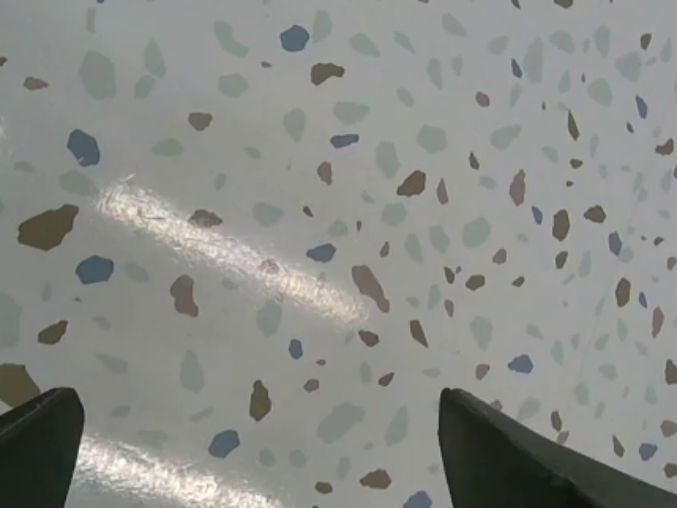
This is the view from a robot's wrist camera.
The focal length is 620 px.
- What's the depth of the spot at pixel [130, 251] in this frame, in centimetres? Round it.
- 26 centimetres
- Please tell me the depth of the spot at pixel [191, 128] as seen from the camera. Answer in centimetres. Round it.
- 28 centimetres
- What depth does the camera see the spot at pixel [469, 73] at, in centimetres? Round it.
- 35 centimetres
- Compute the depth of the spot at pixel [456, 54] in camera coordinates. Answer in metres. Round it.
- 0.35 metres
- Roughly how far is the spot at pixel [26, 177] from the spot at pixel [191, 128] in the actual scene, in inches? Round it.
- 3 inches
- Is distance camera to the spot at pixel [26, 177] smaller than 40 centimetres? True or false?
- True
